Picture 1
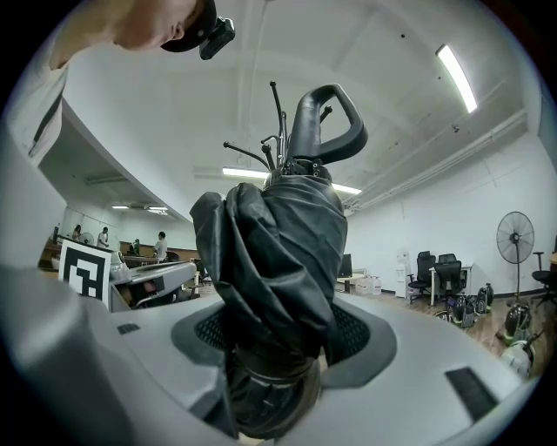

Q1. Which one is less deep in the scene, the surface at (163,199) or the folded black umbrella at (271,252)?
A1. folded black umbrella at (271,252)

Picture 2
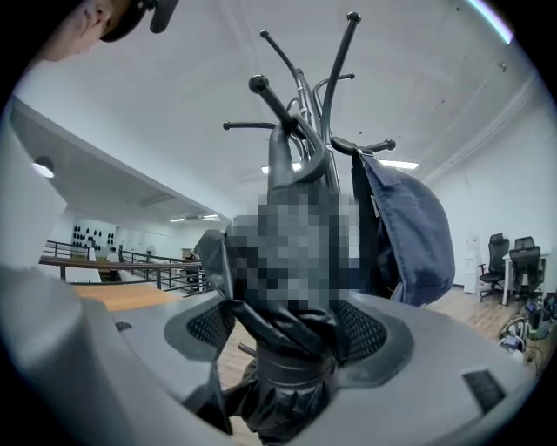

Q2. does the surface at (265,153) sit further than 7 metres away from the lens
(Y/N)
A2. N.

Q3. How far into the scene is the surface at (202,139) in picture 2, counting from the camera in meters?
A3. 2.33

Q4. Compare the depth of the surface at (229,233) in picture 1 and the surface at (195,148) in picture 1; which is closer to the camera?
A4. surface at (229,233) in picture 1

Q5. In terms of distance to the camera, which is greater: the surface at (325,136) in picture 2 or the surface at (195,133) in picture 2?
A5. surface at (195,133) in picture 2

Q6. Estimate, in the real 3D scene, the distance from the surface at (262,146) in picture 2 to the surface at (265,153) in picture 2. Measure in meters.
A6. 0.23

